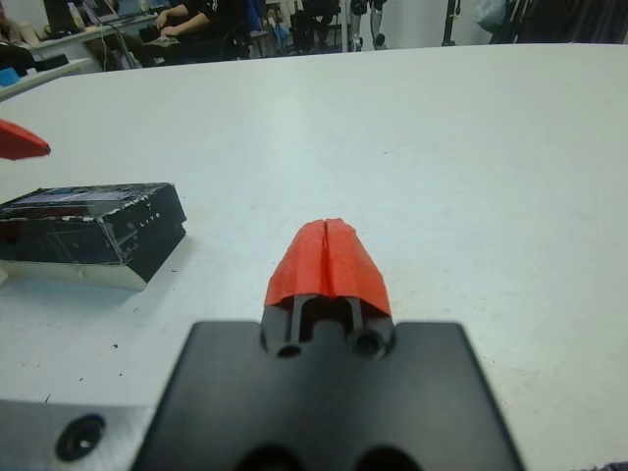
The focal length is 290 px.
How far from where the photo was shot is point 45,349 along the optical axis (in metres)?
0.133

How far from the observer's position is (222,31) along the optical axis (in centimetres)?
200.2

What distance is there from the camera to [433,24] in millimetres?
2436

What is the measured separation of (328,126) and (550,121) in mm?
222

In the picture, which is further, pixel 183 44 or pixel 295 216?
pixel 183 44

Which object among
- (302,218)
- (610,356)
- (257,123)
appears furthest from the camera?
(257,123)

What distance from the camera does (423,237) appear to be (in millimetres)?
167

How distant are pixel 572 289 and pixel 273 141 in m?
0.274

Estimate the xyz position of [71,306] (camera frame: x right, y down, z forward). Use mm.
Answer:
(-132, 28, 152)

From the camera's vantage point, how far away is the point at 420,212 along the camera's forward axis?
186 millimetres

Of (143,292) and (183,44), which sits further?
(183,44)

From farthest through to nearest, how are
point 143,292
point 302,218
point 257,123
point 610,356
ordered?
point 257,123 → point 302,218 → point 143,292 → point 610,356

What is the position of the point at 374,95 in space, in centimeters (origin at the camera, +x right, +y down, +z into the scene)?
(6.8, -21.2, 39.1)

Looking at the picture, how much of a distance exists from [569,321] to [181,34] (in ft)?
8.533

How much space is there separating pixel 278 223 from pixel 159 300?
8.1 cm

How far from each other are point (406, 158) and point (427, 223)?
0.095 metres

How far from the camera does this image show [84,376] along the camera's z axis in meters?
0.121

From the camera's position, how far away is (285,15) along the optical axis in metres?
2.519

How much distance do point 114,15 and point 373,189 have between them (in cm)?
311.9

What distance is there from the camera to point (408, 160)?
0.245m

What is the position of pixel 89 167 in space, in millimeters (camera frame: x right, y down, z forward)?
(-237, -88, 295)

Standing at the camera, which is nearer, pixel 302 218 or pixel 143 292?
pixel 143 292

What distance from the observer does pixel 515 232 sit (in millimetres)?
164
